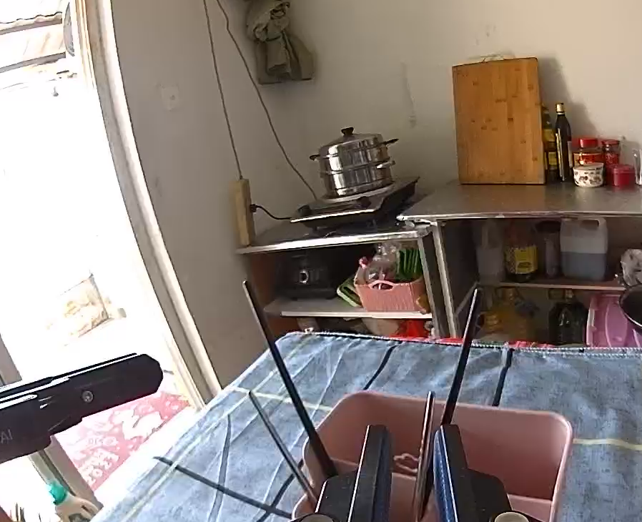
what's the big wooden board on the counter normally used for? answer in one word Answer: chopping
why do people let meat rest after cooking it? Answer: resting lets the juices settle back into the meat so it stays moist when you cut it.
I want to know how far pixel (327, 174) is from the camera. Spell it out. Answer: one hundred forty-nine centimetres
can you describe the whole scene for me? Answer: it's a simple kitchen area with a table covered in a blue cloth and a pink plastic container on it. behind it, metal-topped counters hold a shiny pot, a wooden board, bottles and jars, with more containers on the shelves below. bright light comes in from an opening on the left, and dark gripper parts show at the edges of the view.
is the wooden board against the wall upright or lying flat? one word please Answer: upright
